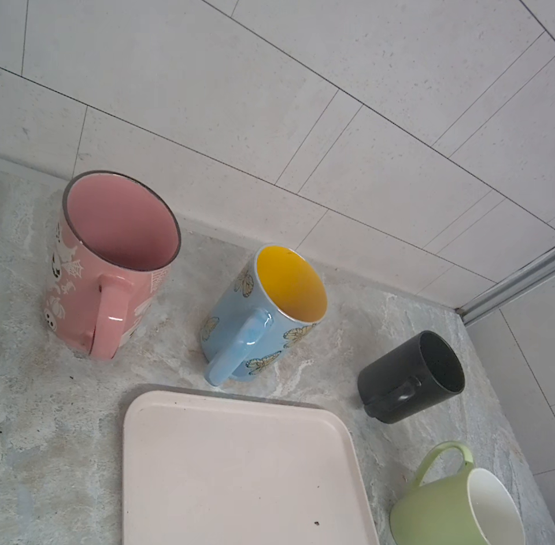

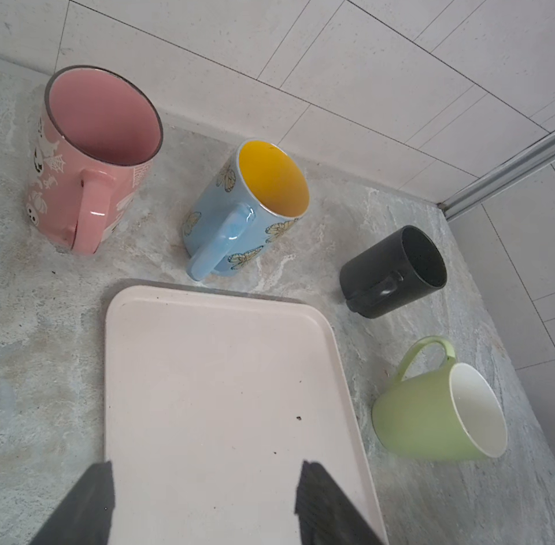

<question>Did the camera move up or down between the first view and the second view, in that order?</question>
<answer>down</answer>
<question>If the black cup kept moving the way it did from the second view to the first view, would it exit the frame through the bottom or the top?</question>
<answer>the bottom</answer>
